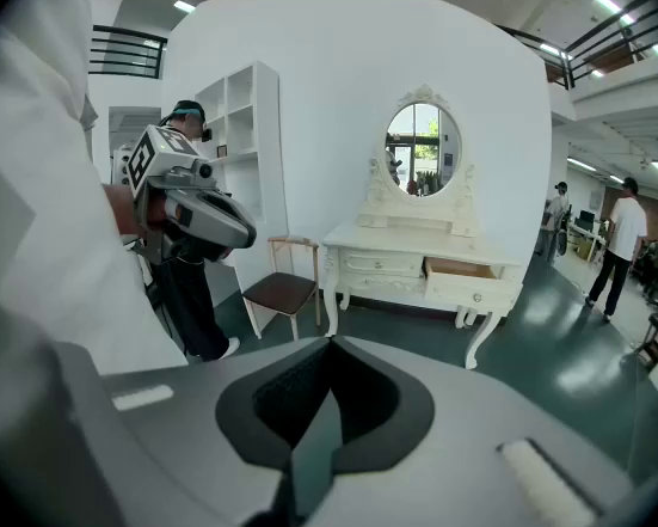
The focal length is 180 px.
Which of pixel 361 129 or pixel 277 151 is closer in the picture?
pixel 361 129

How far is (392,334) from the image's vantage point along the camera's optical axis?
1268 mm

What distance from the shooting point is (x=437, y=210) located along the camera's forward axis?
100.1 centimetres

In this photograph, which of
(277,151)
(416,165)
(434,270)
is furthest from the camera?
(277,151)

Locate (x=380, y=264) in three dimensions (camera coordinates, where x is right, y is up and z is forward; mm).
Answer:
(252, -7, 863)

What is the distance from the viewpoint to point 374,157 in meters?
1.03

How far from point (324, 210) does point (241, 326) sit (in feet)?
3.89

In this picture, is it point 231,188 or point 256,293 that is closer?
point 256,293

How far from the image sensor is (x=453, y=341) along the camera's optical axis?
1124 mm

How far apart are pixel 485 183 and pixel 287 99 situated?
4.915 ft

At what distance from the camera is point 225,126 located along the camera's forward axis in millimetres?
1034

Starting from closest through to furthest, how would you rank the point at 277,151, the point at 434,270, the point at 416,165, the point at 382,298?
the point at 434,270 < the point at 416,165 < the point at 277,151 < the point at 382,298

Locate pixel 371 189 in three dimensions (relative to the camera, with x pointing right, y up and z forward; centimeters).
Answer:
(27.8, 47.9, 109.2)

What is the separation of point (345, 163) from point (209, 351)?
1602 mm

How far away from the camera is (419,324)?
131.1cm

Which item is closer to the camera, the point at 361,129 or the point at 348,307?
the point at 361,129

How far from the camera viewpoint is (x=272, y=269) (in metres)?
1.39

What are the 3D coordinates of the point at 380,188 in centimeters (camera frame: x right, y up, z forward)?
(33.0, 48.2, 107.3)

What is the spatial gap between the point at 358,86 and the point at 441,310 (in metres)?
1.73

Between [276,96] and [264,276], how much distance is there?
4.588ft

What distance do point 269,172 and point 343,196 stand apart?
1.865ft

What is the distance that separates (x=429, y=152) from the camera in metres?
0.90

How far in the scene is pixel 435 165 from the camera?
925 mm
